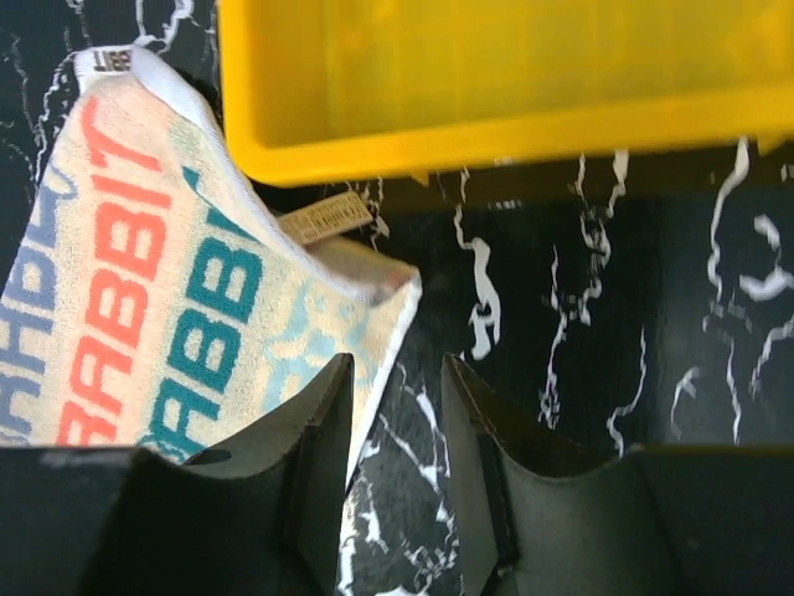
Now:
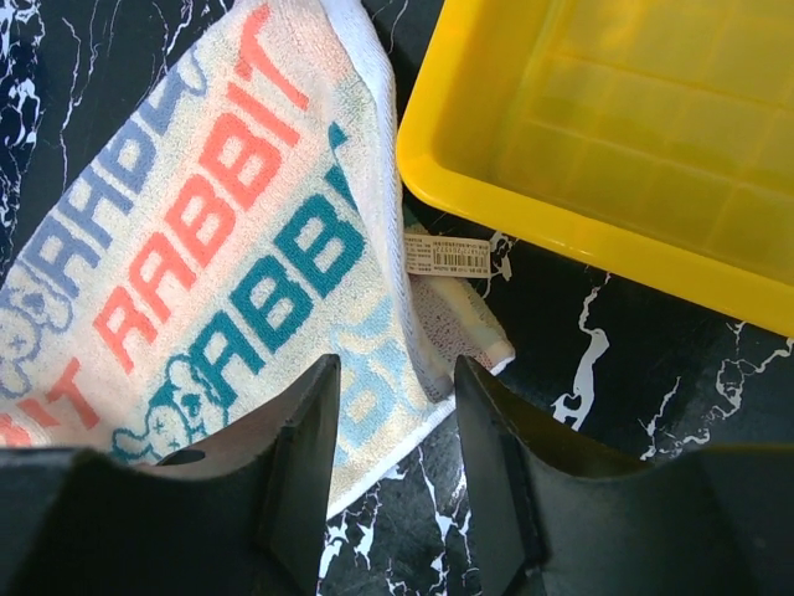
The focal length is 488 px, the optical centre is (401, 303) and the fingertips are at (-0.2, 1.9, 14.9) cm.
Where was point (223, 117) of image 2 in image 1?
[101, 208]
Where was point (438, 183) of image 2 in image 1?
[275, 163]
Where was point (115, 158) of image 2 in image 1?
[21, 286]
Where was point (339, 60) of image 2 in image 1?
[161, 111]
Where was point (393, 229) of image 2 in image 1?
[273, 228]
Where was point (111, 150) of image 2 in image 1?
[14, 281]
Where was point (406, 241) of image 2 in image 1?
[284, 224]
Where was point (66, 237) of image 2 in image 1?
[1, 380]
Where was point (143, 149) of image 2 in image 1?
[42, 267]
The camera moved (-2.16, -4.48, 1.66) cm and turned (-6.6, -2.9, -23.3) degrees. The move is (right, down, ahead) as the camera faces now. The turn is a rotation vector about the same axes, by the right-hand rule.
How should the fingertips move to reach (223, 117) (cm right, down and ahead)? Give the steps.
In image 1: (101, 208)
Lens distortion: small
Corrected for the turn = (101, 208) rotated by (6.6, 2.9, 23.3) degrees = (195, 44)
Parallax in y = 44 - 117 = -73 px
Pixels from centre = 44 - 303 = -259 px
Depth = (focal length * move down - pixels from centre * move ahead) / parallax = (488 * (-4.48) - (-259) * 1.66) / (-73) = (-2186.24 - (-429.94)) / (-73) = -1756.3 / (-73) = 24.1 cm
Right of the camera ≈ -8.9 cm
Down from the camera ≈ -9.3 cm
From the fingertips = (right, down, depth) - fingertips = (-8.9, -9.3, 24.1) - (-0.2, 1.9, 14.9) = (-8.7, -11.2, 9.2) cm
Between the fingers? no
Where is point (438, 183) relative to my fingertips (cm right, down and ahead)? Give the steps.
In image 1: (275, 163)
Lens distortion: small
Corrected for the turn = (275, 163) rotated by (6.6, 2.9, 23.3) degrees = (375, 67)
Parallax in y = 67 - 183 = -116 px
Pixels from centre = 67 - 303 = -236 px
Depth = (focal length * move down - pixels from centre * move ahead) / parallax = (488 * (-4.48) - (-236) * 1.66) / (-116) = (-2186.24 - (-391.76)) / (-116) = -1794.48 / (-116) = 15.5 cm
Right of the camera = (x - centre x) * depth / focal length = (438 - 401) * 15.5 / 488 = 1.2 cm
Down from the camera = (y - centre y) * depth / focal length = (183 - 303) * 15.5 / 488 = -3.8 cm
From the fingertips = (right, down, depth) - fingertips = (1.2, -3.8, 15.5) - (-0.2, 1.9, 14.9) = (1.4, -5.7, 0.6) cm
Between the fingers? no
